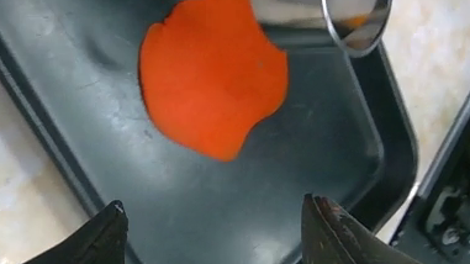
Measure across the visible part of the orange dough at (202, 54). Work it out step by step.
True size ≈ 9.4 cm
Opposite edges: (177, 4), (244, 139)
Size in pixels = √((244 - 177)² + (139 - 4)²) = 151 px
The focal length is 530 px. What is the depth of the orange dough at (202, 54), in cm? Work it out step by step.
Depth = focal length × true size / size in pixels = 530 × 9.4 / 151 = 33.0 cm
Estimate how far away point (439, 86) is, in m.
0.469
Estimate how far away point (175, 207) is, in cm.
32.0
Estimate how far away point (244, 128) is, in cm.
34.5
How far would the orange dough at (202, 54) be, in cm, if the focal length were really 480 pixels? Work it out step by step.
Depth = focal length × true size / size in pixels = 480 × 9.4 / 151 = 29.9 cm
